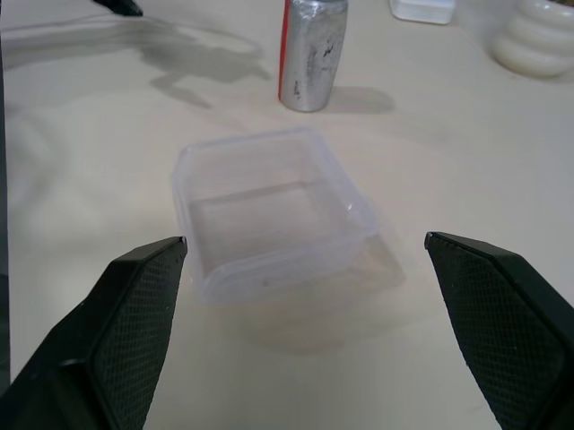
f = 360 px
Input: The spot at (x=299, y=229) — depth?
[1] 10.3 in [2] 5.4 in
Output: 1
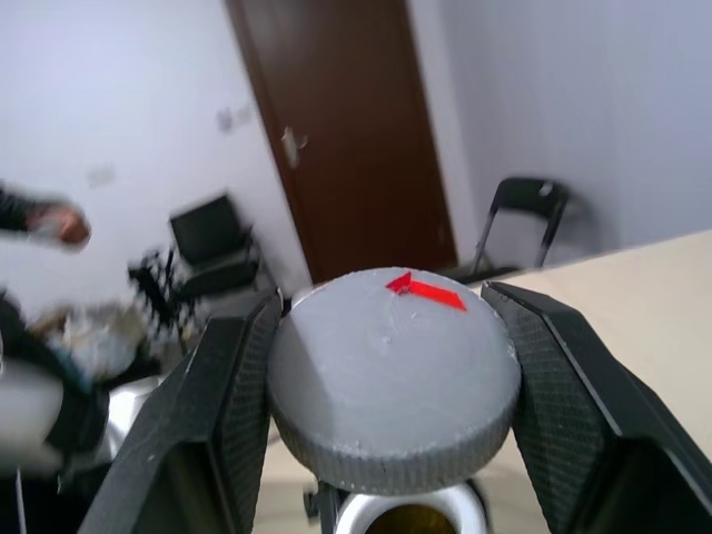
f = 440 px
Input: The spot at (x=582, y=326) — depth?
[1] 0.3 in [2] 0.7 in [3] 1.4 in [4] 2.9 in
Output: 4
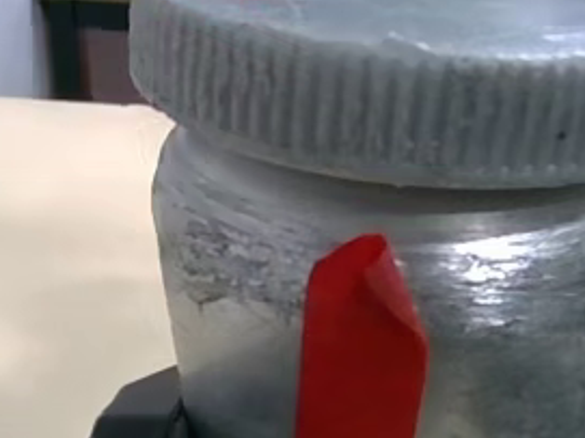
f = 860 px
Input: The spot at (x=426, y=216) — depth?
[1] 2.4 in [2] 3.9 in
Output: 1
